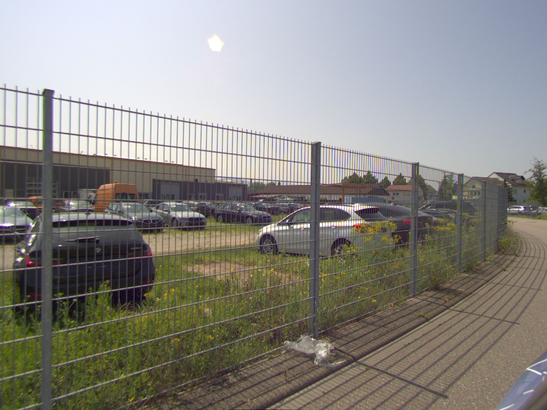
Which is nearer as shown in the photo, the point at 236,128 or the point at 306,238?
the point at 236,128

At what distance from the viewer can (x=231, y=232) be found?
715 inches

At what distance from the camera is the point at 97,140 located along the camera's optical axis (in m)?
2.17

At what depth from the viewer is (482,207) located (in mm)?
8639

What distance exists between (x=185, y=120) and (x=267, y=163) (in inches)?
34.5

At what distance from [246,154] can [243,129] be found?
0.21 meters

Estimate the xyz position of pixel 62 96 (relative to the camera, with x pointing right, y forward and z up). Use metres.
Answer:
(-1.28, 2.02, 0.63)

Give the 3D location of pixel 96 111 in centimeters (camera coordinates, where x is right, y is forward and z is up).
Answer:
(-113, 214, 58)

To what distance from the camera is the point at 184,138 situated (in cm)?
257

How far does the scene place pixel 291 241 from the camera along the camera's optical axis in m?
10.1

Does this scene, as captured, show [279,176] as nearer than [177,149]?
No

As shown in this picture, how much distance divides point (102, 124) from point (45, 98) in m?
0.34

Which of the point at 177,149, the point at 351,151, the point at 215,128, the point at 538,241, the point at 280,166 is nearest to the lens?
the point at 177,149

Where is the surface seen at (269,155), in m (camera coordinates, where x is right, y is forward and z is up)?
(-0.04, 3.15, 0.44)

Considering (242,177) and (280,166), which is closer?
(242,177)

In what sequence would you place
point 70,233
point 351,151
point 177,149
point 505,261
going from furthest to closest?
point 505,261 > point 351,151 > point 177,149 > point 70,233

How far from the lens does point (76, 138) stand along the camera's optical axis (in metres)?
2.11

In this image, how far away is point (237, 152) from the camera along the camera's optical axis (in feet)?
9.64

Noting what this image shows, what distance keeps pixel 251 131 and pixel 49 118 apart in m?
1.52

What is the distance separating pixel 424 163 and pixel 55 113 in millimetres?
5261

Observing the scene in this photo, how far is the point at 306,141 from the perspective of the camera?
3514 mm

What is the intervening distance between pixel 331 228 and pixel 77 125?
767 cm

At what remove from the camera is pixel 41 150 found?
1904 inches
